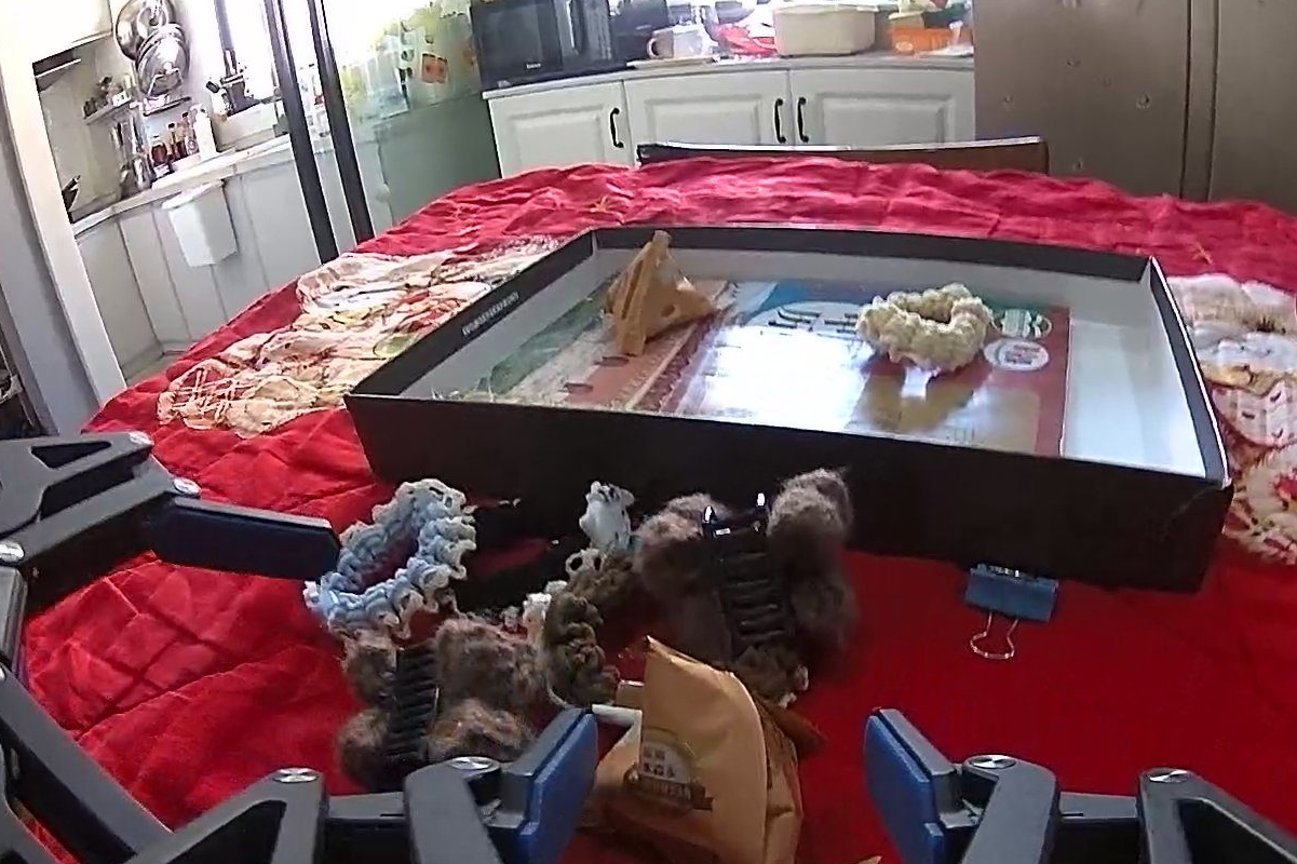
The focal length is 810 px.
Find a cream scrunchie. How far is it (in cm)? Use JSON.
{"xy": [928, 326], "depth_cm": 31.6}
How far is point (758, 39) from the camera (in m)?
1.81
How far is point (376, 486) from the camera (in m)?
0.32
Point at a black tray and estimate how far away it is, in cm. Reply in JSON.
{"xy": [1187, 369], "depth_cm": 26.6}
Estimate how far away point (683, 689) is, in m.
0.16
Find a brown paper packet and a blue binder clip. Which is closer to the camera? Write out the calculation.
Brown paper packet: at (652, 294), depth: about 36.9 cm
Blue binder clip: at (1009, 596), depth: about 22.0 cm
Comparison: 22.0 < 36.9
Closer to the camera: blue binder clip
